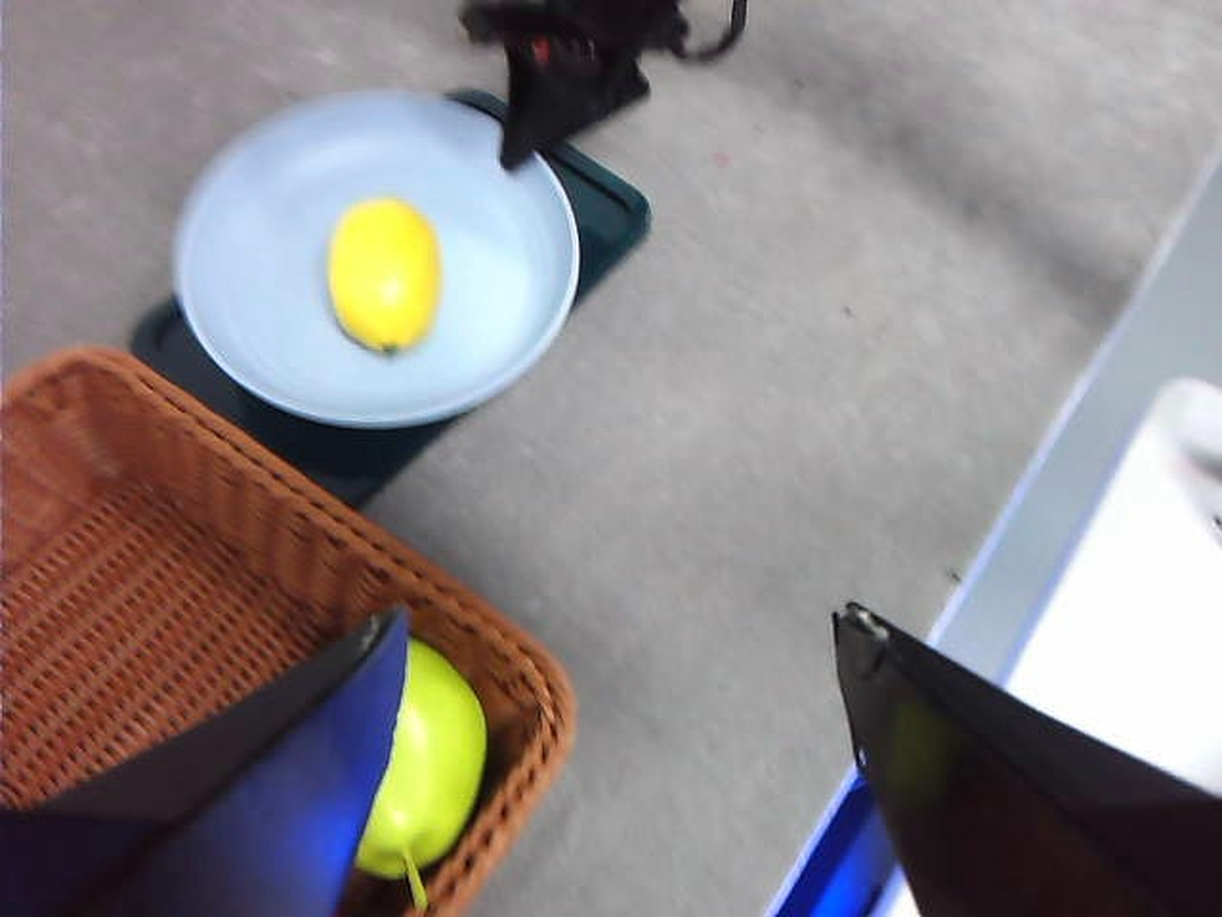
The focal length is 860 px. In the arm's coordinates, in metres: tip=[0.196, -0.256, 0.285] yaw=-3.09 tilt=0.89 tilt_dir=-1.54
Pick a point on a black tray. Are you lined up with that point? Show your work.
Black tray: pixel (354, 463)
Spot straight below the gripper: (612, 872)
Offset right in the image: about -0.132 m
Offset up in the image: about 0.185 m
Image right, in the arm's axes = (cos(yaw), sin(yaw)) = (cos(-3.09), sin(-3.09)) = (-0.999, -0.052)
Image up, in the arm's axes = (-sin(yaw), cos(yaw)) = (0.052, -0.999)
Move = offset right * image right + offset up * image up = -0.132 * (-0.999, -0.052) + 0.185 * (0.052, -0.999) = (0.141, -0.178) m
Target = tip + move = (0.196, -0.256) + (0.141, -0.178) = (0.337, -0.434) m
Length of the move = sqrt(0.141^2 + (-0.178)^2) = 0.227 m
Lined up (within 0.02 m)? 0.227 >= 0.02, so no
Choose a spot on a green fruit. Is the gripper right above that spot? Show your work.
Green fruit: pixel (430, 782)
Spot straight below the gripper: (612, 872)
Offset right in the image: about -0.064 m
Offset up in the image: about 0.020 m
Image right, in the arm's axes = (cos(yaw), sin(yaw)) = (cos(-3.09), sin(-3.09)) = (-0.999, -0.052)
Image up, in the arm's axes = (-sin(yaw), cos(yaw)) = (0.052, -0.999)
Move = offset right * image right + offset up * image up = -0.064 * (-0.999, -0.052) + 0.020 * (0.052, -0.999) = (0.065, -0.017) m
Target = tip + move = (0.196, -0.256) + (0.065, -0.017) = (0.261, -0.273) m
Length of the move = sqrt(0.065^2 + (-0.017)^2) = 0.067 m
Lined up (within 0.02 m)? 0.067 >= 0.02, so no
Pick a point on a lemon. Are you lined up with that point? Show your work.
Lemon: pixel (384, 266)
Spot straight below the gripper: (612, 872)
Offset right in the image: about -0.116 m
Offset up in the image: about 0.268 m
Image right, in the arm's axes = (cos(yaw), sin(yaw)) = (cos(-3.09), sin(-3.09)) = (-0.999, -0.052)
Image up, in the arm's axes = (-sin(yaw), cos(yaw)) = (0.052, -0.999)
Move = offset right * image right + offset up * image up = -0.116 * (-0.999, -0.052) + 0.268 * (0.052, -0.999) = (0.130, -0.262) m
Target = tip + move = (0.196, -0.256) + (0.130, -0.262) = (0.326, -0.518) m
Length of the move = sqrt(0.130^2 + (-0.262)^2) = 0.292 m
Lined up (within 0.02 m)? 0.292 >= 0.02, so no
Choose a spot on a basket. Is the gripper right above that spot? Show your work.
Basket: pixel (176, 568)
Spot straight below the gripper: (612, 872)
Offset right in the image: about -0.204 m
Offset up in the image: about 0.127 m
Image right, in the arm's axes = (cos(yaw), sin(yaw)) = (cos(-3.09), sin(-3.09)) = (-0.999, -0.052)
Image up, in the arm's axes = (-sin(yaw), cos(yaw)) = (0.052, -0.999)
Move = offset right * image right + offset up * image up = -0.204 * (-0.999, -0.052) + 0.127 * (0.052, -0.999) = (0.210, -0.116) m
Target = tip + move = (0.196, -0.256) + (0.210, -0.116) = (0.406, -0.372) m
Length of the move = sqrt(0.210^2 + (-0.116)^2) = 0.240 m
Lined up (within 0.02 m)? 0.240 >= 0.02, so no
